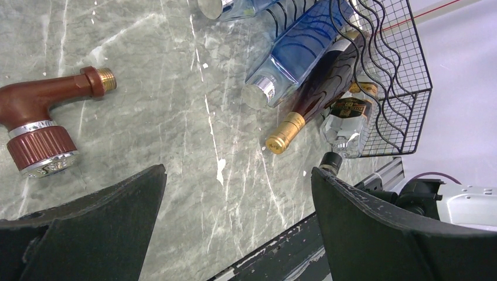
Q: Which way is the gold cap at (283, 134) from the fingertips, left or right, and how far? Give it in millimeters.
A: right: 53
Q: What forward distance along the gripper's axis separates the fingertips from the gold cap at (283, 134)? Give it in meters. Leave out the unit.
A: 0.141
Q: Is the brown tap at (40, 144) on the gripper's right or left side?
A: left
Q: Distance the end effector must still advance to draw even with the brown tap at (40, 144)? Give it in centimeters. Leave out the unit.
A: 2.9
